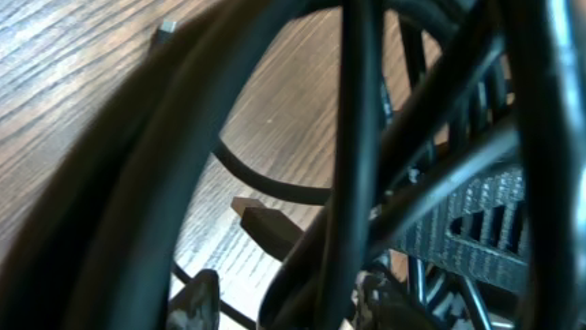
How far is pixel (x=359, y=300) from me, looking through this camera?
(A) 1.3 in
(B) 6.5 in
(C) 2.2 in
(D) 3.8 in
(D) 3.8 in
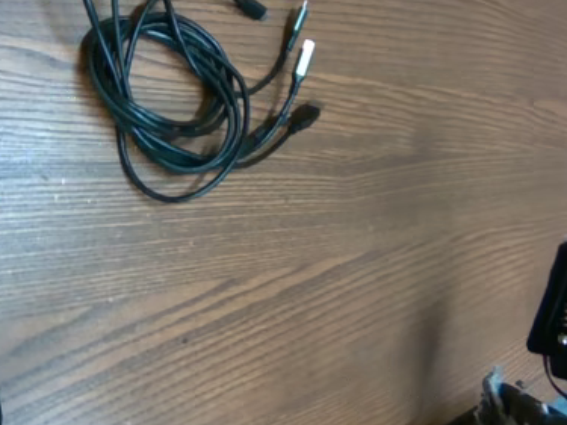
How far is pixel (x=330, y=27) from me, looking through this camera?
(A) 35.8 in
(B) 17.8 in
(B) 17.8 in
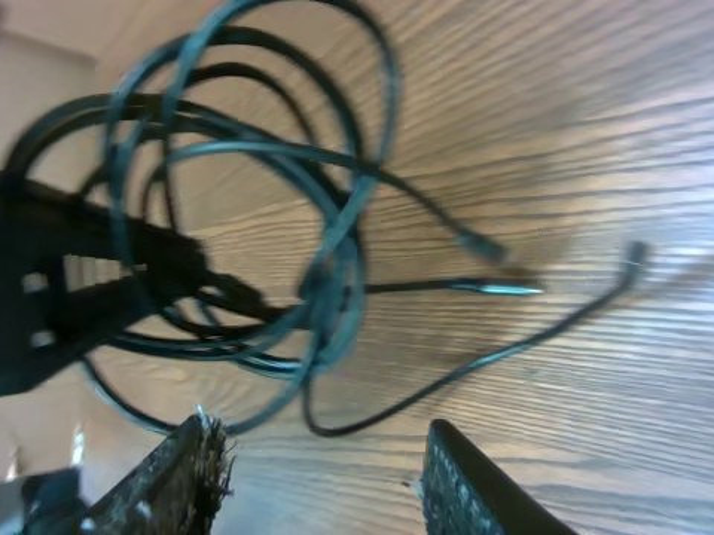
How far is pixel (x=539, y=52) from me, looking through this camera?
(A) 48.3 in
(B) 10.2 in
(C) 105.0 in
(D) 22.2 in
(B) 10.2 in
